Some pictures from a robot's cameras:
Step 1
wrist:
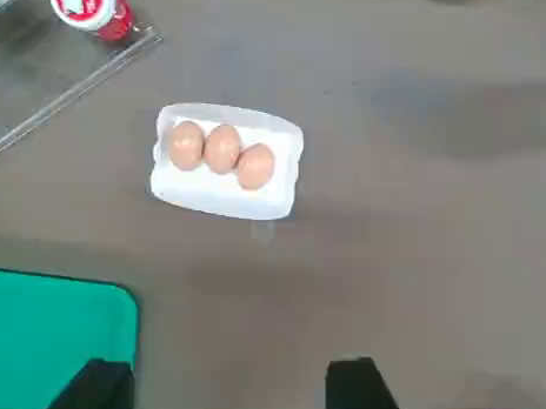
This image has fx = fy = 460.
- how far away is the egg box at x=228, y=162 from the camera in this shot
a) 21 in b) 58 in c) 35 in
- a
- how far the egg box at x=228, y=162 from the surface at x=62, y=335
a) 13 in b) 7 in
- a
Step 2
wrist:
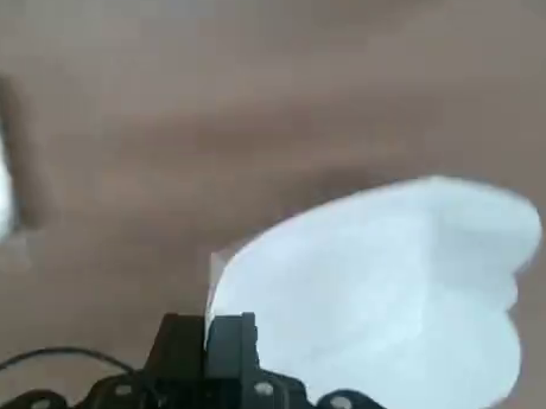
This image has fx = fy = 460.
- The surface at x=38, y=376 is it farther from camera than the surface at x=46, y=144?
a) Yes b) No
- a
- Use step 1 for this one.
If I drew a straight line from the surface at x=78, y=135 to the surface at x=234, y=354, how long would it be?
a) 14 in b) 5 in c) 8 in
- a
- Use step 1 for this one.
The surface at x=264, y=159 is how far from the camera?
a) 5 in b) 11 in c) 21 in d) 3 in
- c
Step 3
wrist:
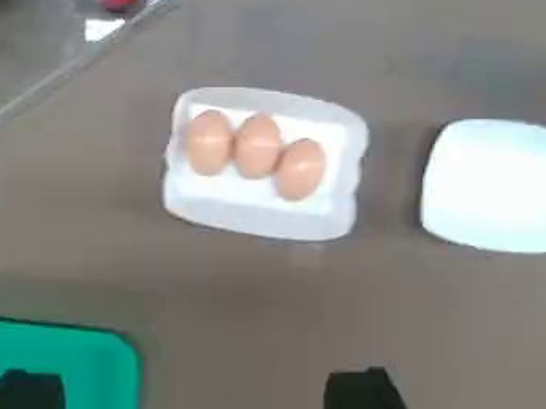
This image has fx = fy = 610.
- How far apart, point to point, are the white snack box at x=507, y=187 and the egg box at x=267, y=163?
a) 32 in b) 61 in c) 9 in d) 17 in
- c
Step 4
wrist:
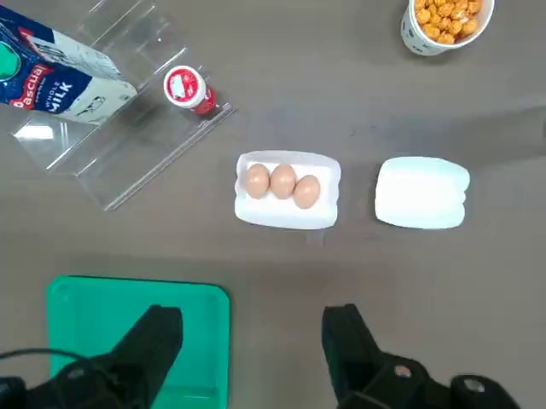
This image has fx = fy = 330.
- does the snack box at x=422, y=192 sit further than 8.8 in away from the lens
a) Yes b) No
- a
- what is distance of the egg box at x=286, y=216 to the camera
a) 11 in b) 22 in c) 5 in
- b
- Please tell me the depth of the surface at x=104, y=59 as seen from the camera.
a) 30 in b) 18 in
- b
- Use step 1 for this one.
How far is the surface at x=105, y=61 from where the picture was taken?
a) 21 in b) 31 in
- a
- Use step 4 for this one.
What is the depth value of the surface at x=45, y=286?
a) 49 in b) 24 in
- b
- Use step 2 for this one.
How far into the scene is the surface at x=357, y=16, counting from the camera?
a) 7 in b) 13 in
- b
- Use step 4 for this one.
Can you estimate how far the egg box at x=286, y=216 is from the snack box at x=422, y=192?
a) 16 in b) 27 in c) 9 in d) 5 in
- c
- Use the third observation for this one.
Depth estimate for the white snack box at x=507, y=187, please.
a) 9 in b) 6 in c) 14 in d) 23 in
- d
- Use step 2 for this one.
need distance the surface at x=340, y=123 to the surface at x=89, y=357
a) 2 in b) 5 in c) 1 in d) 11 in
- d
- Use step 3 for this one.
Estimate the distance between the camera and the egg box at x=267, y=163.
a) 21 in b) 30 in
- a
